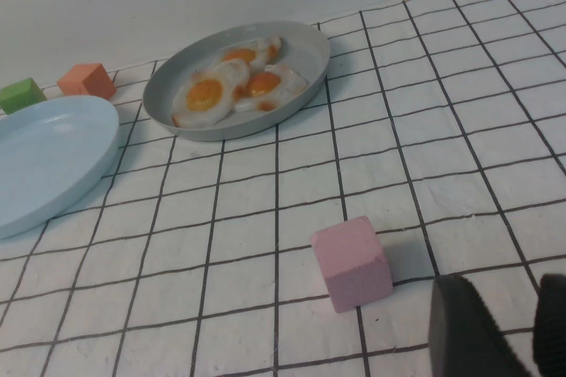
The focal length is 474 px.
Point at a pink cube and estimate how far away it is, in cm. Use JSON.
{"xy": [351, 265], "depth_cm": 25.0}
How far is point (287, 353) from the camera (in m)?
0.262
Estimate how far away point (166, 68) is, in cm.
50.3
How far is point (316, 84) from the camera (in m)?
0.419
